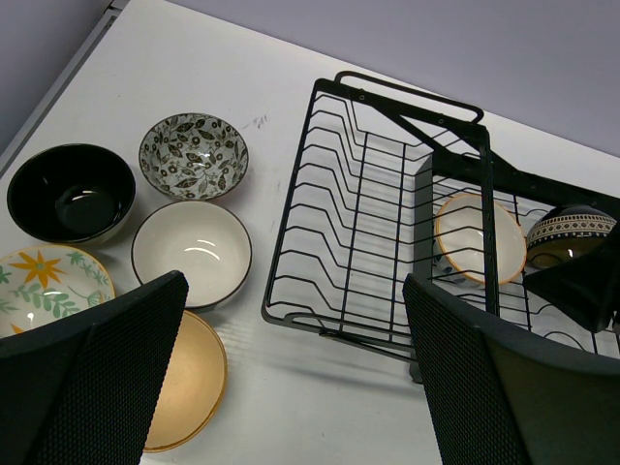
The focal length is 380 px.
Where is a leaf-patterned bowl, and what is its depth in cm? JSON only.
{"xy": [192, 152], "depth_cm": 47.4}
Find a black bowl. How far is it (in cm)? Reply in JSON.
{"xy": [72, 194], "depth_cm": 41.3}
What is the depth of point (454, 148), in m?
0.475
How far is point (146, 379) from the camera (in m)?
0.114
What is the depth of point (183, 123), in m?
0.451
